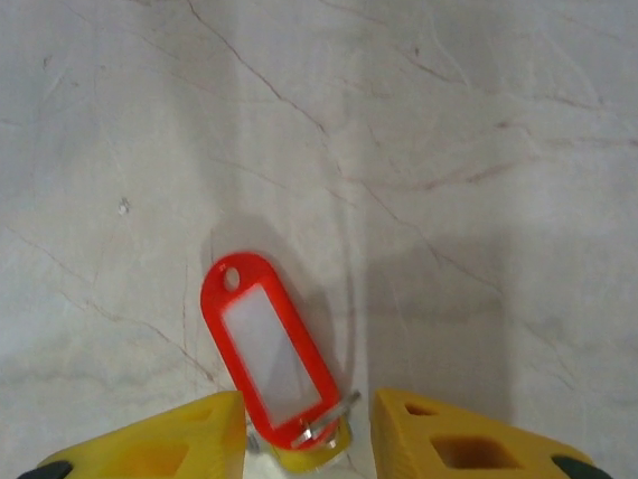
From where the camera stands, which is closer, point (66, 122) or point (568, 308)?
point (568, 308)

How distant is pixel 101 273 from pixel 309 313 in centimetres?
6.6

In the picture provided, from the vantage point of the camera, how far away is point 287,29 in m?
0.11

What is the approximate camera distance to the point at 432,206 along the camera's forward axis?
0.09 m

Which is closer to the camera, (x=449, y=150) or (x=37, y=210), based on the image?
(x=449, y=150)

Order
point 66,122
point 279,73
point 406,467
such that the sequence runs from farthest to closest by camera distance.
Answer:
point 66,122 > point 279,73 > point 406,467

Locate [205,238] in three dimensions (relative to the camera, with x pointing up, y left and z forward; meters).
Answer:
(0.000, 0.030, 0.113)

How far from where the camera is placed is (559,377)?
0.08m

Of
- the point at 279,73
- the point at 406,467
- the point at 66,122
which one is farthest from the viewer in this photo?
the point at 66,122

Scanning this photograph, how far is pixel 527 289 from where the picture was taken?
0.284 feet

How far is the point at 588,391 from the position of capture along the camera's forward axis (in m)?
0.08

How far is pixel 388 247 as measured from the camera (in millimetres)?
97

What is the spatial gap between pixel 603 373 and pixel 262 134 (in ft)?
0.29

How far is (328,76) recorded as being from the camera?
10.5 centimetres

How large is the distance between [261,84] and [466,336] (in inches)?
3.01

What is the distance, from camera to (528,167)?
0.09 meters

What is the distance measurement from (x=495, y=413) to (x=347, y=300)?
37 mm

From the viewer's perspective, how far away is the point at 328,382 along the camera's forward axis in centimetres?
9.6

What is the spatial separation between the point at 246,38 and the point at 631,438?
0.12m

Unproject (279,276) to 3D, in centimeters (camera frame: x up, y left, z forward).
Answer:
(-0.9, 1.0, 10.5)

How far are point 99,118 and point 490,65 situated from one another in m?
0.11

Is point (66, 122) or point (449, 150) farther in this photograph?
point (66, 122)

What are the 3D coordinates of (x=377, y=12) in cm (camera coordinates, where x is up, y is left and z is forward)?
(5.2, -1.3, 10.2)
